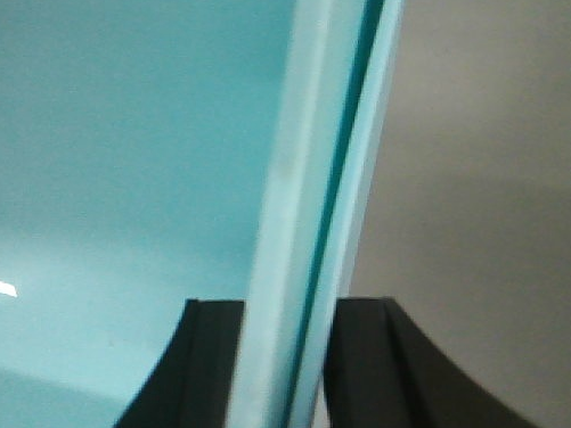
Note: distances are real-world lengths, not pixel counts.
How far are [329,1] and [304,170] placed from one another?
0.024 metres

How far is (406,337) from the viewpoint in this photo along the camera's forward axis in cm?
9.5

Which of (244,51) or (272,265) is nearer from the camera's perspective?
(272,265)

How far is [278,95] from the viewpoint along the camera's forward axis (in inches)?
8.51

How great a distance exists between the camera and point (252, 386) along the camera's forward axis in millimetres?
81

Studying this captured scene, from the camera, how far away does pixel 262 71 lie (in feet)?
0.689

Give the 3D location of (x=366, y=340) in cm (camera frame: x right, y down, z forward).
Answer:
(1.4, 2.1, 9.6)

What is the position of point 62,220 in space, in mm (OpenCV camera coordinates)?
(-80, 2, 204)

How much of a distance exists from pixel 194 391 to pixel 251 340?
1.1 centimetres

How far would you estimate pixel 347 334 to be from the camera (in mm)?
98

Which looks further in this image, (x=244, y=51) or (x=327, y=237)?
(x=244, y=51)

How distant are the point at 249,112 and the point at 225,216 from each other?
40mm

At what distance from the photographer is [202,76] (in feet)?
0.650

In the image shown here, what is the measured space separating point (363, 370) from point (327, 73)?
0.047m

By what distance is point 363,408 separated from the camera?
83 mm

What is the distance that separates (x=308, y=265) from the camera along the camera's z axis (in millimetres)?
95

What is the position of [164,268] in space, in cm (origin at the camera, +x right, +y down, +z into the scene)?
(-4.4, 2.0, 20.9)

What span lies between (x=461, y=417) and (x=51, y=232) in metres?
0.172

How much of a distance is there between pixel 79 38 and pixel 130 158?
0.050m

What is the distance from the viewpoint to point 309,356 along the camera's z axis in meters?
0.097

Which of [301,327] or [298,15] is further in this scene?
[298,15]
